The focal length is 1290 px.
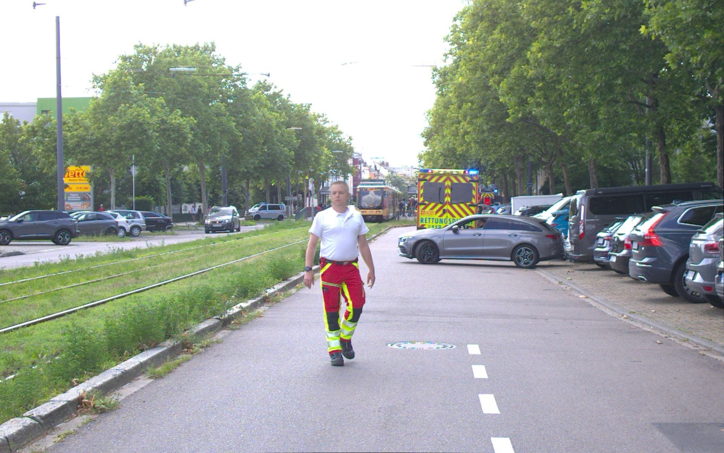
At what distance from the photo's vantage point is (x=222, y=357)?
504 inches

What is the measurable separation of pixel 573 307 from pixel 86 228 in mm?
41136

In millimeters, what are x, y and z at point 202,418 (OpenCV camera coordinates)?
(-1110, 1381, 9123)

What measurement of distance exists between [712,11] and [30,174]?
54406 millimetres

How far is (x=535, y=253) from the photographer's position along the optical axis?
3498 cm

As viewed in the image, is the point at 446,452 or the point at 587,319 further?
the point at 587,319

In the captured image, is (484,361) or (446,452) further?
(484,361)

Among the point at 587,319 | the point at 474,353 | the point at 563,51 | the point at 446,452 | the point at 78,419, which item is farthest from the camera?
the point at 563,51

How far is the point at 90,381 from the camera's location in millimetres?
10261

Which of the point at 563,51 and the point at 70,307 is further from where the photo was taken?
the point at 563,51

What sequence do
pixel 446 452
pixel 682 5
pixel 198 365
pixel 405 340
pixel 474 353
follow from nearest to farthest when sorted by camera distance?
pixel 446 452
pixel 198 365
pixel 474 353
pixel 405 340
pixel 682 5

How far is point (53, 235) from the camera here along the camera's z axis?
58.0 m

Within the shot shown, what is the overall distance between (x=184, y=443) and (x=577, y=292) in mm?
16906

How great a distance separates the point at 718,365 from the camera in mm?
12793

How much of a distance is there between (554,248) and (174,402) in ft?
84.8

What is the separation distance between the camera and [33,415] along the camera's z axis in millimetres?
8558

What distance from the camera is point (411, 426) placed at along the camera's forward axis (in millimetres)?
9135

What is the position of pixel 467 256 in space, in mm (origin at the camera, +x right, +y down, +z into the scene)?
(2963, 932, 35368)

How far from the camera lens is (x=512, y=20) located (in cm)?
3750

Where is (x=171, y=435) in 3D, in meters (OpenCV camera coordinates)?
(-1.25, 1.41, 8.61)

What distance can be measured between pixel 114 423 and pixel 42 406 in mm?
521

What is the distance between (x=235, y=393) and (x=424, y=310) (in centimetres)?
906

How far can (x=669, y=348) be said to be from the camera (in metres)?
14.4
